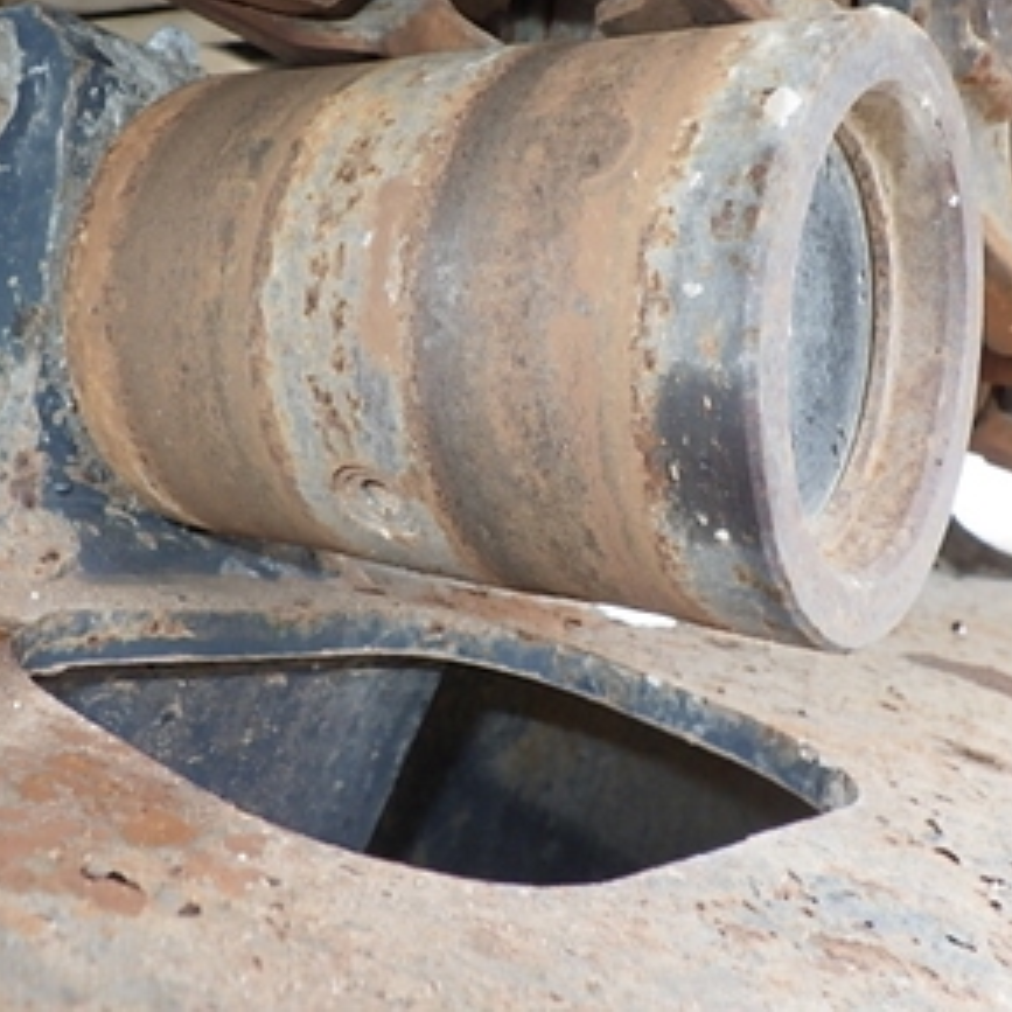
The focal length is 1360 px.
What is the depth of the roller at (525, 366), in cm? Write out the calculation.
Endpoints: (65, 326), (979, 326)
Actual size: about 20.3 cm
Size in pixels = 979 - 65 = 914 px
Distance from the camera = focal length * actual size / size in pixels = 1360 * 20.3 / 914 = 30.2 cm
